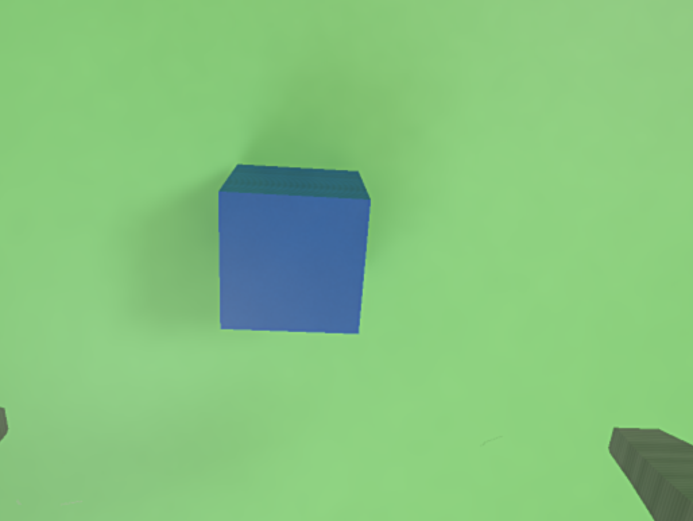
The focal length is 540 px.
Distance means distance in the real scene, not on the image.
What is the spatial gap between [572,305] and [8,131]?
0.513 ft

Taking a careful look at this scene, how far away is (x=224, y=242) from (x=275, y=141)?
0.119 feet

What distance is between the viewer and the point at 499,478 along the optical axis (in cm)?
17.9

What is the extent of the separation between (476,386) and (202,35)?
123 mm

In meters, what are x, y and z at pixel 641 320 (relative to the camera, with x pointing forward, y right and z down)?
(0.161, 0.087, 0.018)

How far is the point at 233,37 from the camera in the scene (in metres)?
0.128

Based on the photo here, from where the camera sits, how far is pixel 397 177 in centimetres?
14.2

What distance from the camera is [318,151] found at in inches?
5.46

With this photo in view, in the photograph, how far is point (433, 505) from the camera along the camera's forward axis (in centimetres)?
18.1

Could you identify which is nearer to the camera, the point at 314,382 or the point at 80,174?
the point at 80,174

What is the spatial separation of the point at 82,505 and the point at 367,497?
0.303ft

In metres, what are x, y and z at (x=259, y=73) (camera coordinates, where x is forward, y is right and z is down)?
(0.132, -0.021, -0.045)

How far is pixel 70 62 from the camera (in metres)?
0.128

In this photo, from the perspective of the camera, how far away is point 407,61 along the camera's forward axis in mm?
133

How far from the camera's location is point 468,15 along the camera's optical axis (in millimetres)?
130

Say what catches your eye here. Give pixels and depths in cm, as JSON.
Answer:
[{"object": "cube", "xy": [291, 249], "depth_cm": 11.5}]
